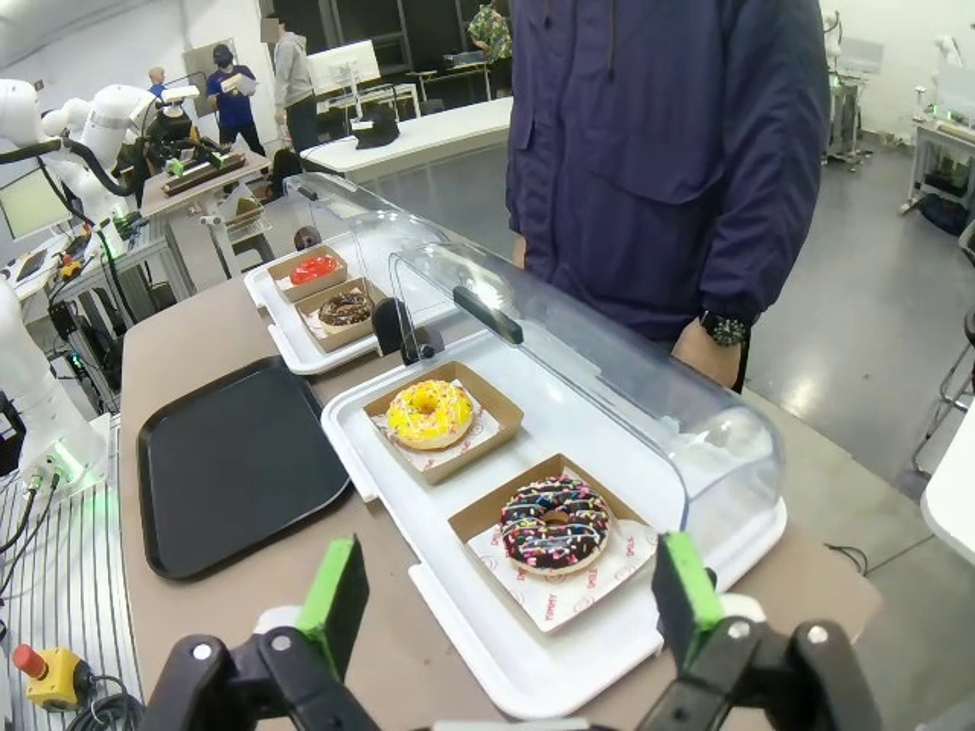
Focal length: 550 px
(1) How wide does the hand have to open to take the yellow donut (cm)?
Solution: 9.4 centimetres
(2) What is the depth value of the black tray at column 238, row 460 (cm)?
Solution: 62.4 centimetres
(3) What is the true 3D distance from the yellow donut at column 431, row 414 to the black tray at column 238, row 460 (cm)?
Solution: 25.8 centimetres
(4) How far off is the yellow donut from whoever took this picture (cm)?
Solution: 58.5 centimetres
